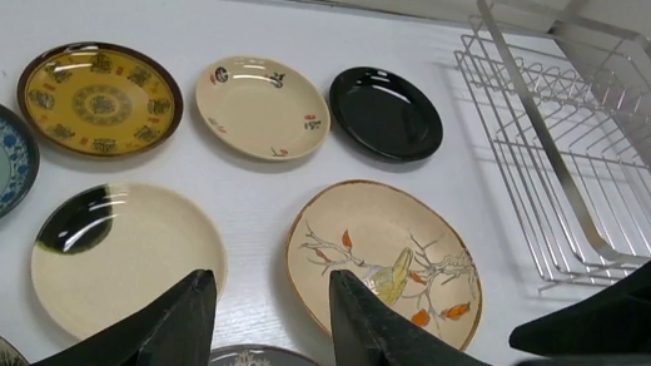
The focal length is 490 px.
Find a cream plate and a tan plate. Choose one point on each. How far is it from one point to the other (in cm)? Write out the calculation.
Cream plate: at (119, 242), depth ~ 40.8 cm
Tan plate: at (364, 228), depth ~ 49.1 cm
Gap across the image ~ 21.8 cm
Depth gap = 49.1 - 40.8 = 8.3 cm
Total distance = sqrt(gap across the image**2 + depth gap**2) = sqrt(21.8**2 + 8.3**2) = 23.3 cm
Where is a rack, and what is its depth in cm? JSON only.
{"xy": [579, 100], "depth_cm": 80.0}
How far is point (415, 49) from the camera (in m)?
0.719
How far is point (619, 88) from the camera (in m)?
0.816
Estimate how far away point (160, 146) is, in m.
0.479
